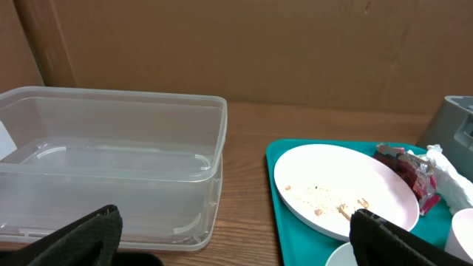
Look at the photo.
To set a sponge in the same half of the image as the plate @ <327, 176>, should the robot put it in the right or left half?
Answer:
right
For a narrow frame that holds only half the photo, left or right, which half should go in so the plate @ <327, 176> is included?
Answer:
right
